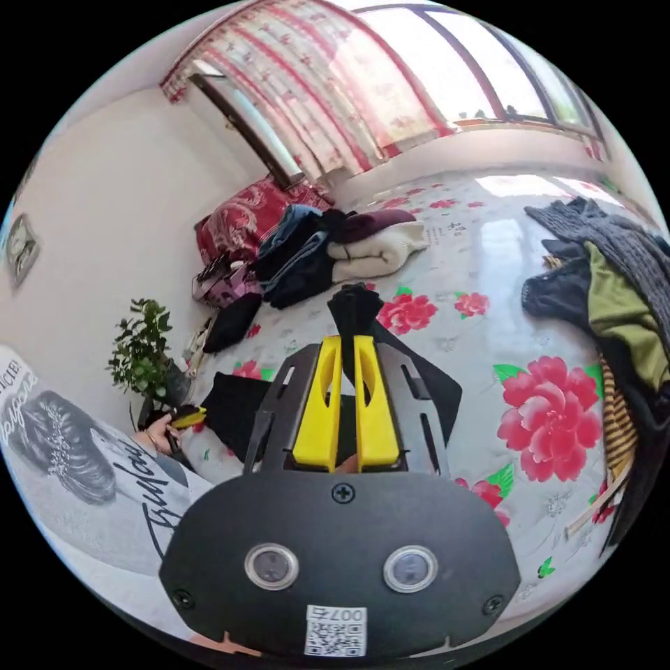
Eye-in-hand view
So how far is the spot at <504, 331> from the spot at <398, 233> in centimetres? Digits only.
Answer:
48.0
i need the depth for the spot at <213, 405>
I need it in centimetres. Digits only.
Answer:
64.2
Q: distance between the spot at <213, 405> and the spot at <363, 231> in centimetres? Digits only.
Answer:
83.9
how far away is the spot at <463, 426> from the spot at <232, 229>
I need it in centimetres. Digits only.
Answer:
146.8
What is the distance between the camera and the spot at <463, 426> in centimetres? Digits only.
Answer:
27.5
